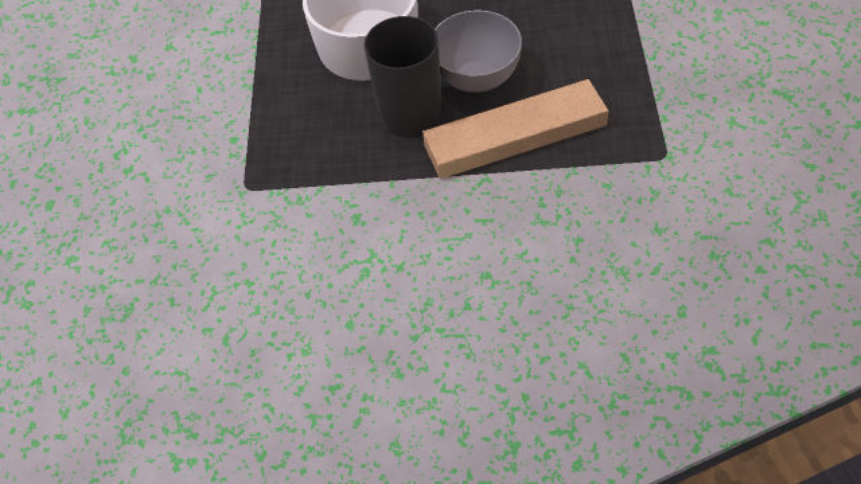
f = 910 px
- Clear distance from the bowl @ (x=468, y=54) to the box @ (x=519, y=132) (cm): 2
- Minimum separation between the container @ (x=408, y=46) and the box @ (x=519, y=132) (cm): 1
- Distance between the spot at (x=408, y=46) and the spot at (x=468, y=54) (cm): 9
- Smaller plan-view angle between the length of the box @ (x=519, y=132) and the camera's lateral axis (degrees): 19
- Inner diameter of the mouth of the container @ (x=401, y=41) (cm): 6
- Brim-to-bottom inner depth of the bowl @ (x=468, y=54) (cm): 4
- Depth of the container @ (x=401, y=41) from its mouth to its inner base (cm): 9
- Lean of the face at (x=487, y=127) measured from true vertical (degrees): 90
